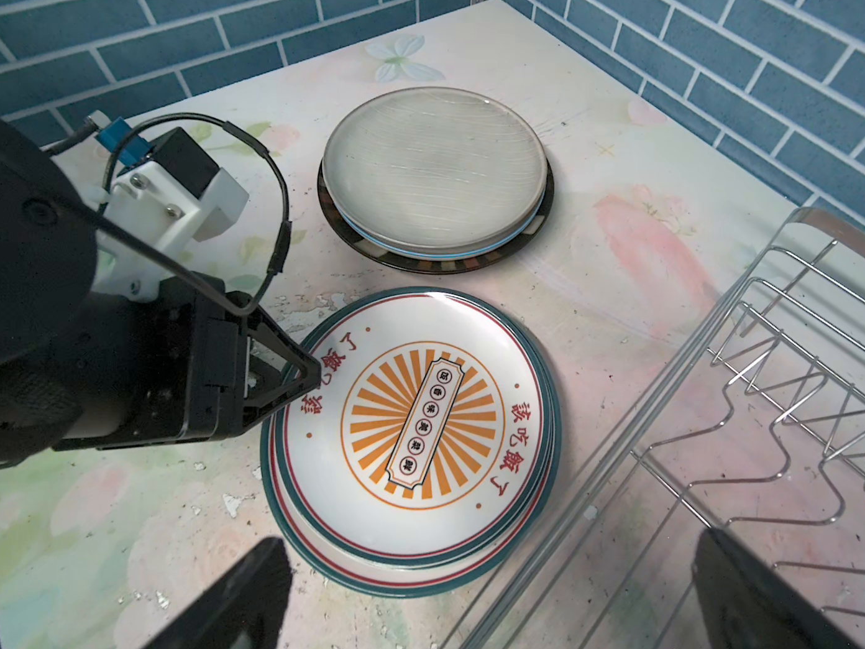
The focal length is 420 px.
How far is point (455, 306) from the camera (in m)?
0.335
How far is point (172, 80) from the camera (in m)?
0.498
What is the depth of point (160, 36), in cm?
46.3
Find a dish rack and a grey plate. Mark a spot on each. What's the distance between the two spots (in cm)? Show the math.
Dish rack: at (847, 407), depth ≈ 34.7 cm
Grey plate: at (434, 176), depth ≈ 40.1 cm
Offset across the image ≈ 39.9 cm
Depth offset = 40.1 - 34.7 = 5.4 cm
Straight-line distance = √(offset across the image² + depth offset²) = √(39.9² + 5.4²) = 40.3 cm
